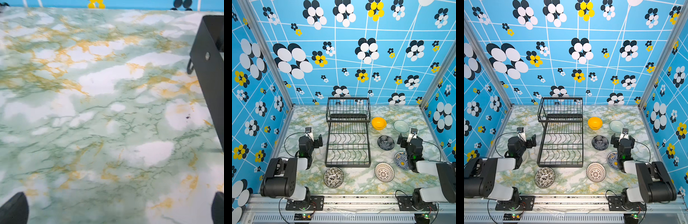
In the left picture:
[INFO] range to the spot at (6, 70) (mm): 270
[INFO] true distance the spot at (169, 158) to the spot at (219, 213) (mm): 108
[INFO] the spot at (12, 97) observed depth (mm): 239
[INFO] farther object (the spot at (169, 158) | the spot at (150, 84)): spot at (150, 84)
